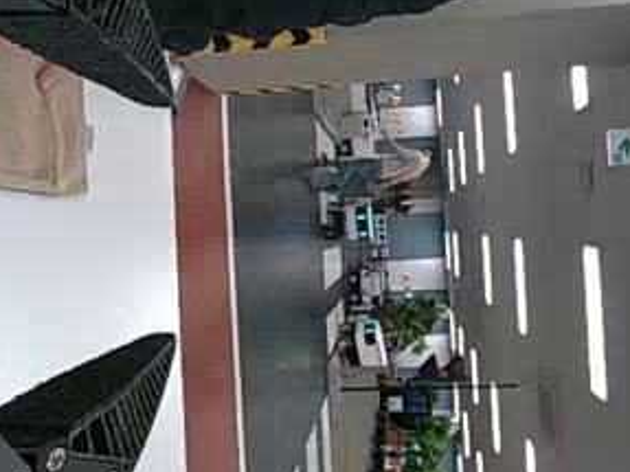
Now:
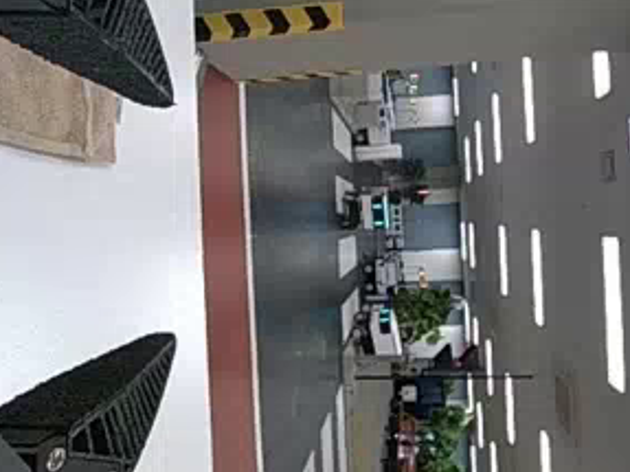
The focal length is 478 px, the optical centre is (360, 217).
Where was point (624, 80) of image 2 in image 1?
[602, 94]
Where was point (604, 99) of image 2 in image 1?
[583, 112]
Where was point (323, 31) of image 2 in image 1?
[304, 46]
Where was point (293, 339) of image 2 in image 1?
[277, 351]
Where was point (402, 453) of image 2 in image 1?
[389, 464]
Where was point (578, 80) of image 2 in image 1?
[557, 93]
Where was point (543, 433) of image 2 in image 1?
[528, 441]
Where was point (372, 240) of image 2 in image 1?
[356, 250]
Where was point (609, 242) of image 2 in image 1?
[589, 251]
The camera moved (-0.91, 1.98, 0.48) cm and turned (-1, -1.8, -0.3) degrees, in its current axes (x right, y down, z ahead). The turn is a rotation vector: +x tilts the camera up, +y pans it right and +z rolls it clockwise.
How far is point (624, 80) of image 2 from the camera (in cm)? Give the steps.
Same point in image 1: (602, 94)
Lens distortion: small
With the camera's turn undone = (602, 94) rotated by (1, 1.8, 0.3) degrees = (623, 84)
Shift in y = 84 − 80 = 4 px, too small to triangulate
Depth ≈ 353.5 cm
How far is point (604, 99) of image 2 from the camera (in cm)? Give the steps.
Same point in image 1: (583, 112)
Lens distortion: small
With the camera's turn undone = (583, 112) rotated by (1, 1.8, 0.3) degrees = (603, 103)
Shift in y = 103 − 99 = 4 px, too small to triangulate
Depth ≈ 392.0 cm
